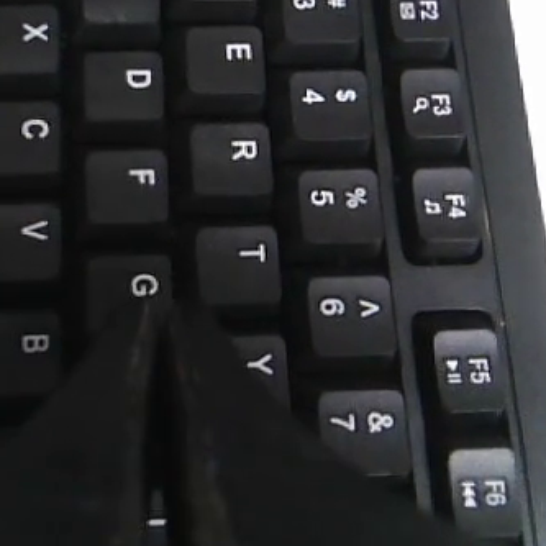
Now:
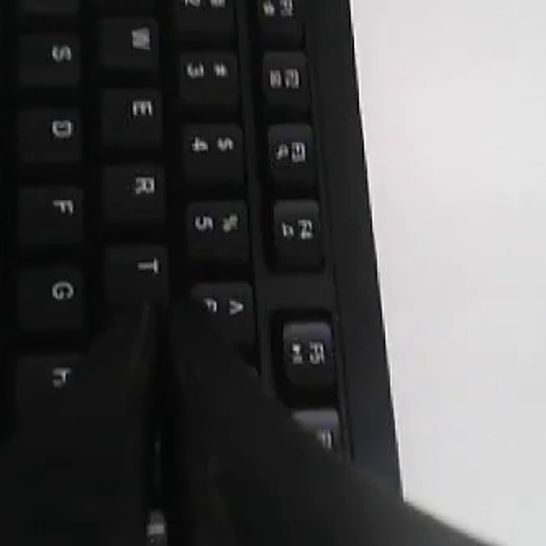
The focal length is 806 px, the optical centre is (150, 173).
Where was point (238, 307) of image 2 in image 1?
[372, 309]
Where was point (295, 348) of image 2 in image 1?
[451, 364]
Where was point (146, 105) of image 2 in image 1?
[243, 48]
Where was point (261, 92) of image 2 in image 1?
[389, 29]
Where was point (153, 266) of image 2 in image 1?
[258, 253]
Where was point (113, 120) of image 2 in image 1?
[202, 67]
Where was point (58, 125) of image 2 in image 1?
[133, 74]
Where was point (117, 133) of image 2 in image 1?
[207, 84]
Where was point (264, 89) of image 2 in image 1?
[393, 24]
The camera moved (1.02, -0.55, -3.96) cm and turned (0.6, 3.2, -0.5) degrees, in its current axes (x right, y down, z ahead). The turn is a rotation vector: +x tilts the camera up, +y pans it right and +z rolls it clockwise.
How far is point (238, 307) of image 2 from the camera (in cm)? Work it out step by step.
Same point in image 1: (372, 309)
Lens distortion: small
Without the rotation = (372, 309) rotated by (-0.6, -3.2, 0.5) degrees = (323, 318)
Parallax in x = 323 − 238 = 85 px
Pixels from centre = 323 − 150 = 173 px
Depth = (focal length × move right − pixels from centre × move ahead) / parallax = (806 × 1.02 − 173 × (-3.96)) / 85 = (822.12 − (-685.08)) / 85 = 1507.2 / 85 = 17.7 cm
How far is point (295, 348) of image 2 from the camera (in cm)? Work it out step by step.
Same point in image 1: (451, 364)
Lens distortion: small
Without the rotation = (451, 364) rotated by (-0.6, -3.2, 0.5) degrees = (400, 372)
Parallax in x = 400 − 295 = 105 px
Pixels from centre = 400 − 150 = 250 px
Depth = (focal length × move right − pixels from centre × move ahead) / parallax = (806 × 1.02 − 250 × (-3.96)) / 105 = (822.12 − (-990)) / 105 = 1812.12 / 105 = 17.3 cm
